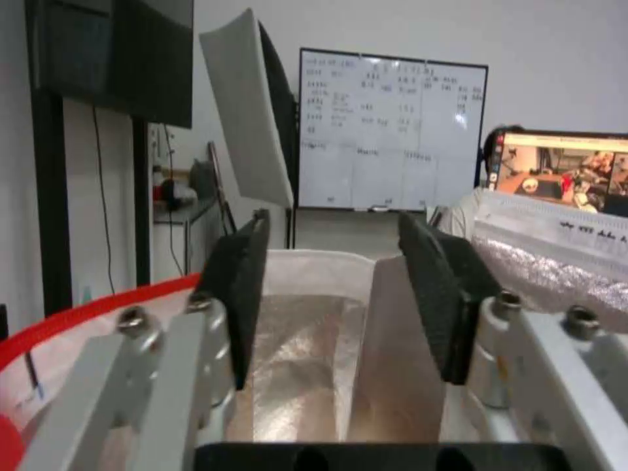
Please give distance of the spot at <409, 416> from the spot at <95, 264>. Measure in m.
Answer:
1.10 m or so.
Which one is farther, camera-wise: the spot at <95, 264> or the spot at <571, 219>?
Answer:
The spot at <95, 264> is further away.
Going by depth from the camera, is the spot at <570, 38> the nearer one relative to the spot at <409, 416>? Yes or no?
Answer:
no
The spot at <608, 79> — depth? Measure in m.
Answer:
Estimated at 2.87 m.
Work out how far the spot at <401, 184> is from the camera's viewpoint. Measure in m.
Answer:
The camera is 2.82 m from the spot at <401, 184>.
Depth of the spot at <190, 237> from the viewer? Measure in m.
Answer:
The spot at <190, 237> sits about 1.91 m away.
